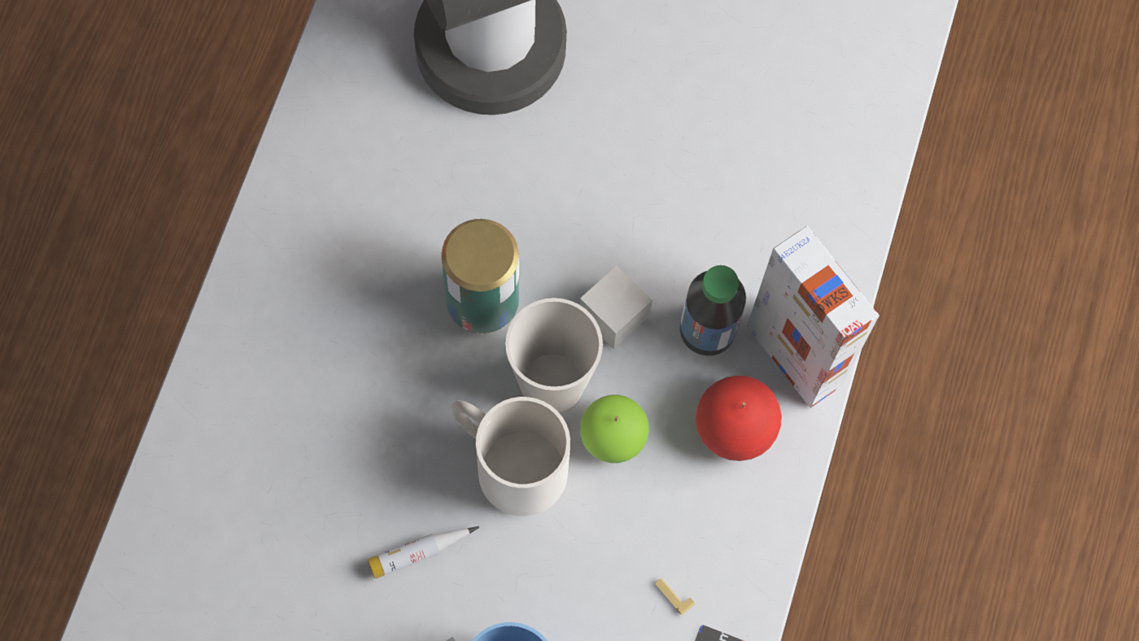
What's the straight distance from the cup seen at (554, 351) over to the hex key seen at (674, 598) (meters)? Tell me briefly.
=> About 0.24 m, straight-line.
How far away from the viewer does the cup seen at (554, 351) sit (meters)? Answer in a sentence.
=> It's roughly 1.76 m from the lens.
Give me the range from the camera to the block seen at (617, 306). I need it in meters. Answer in a sentence.
=> The camera is 1.74 m from the block seen at (617, 306).
Determine whether the point at (424, 432) is positioned at a distance of less than 3.8 m from the camera.
=> Yes
